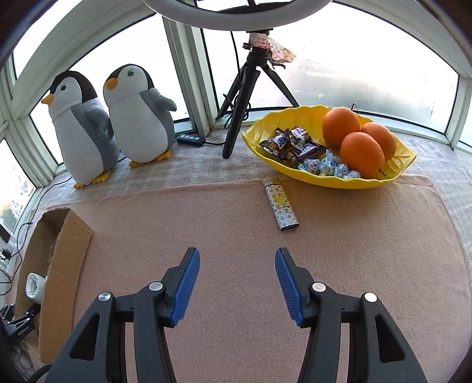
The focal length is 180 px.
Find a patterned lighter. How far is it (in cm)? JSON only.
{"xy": [280, 205], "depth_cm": 21.9}
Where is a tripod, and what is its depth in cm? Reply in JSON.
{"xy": [245, 97], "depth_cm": 24.8}
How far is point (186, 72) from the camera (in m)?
0.254
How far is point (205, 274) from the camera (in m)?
0.188
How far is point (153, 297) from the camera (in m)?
0.067
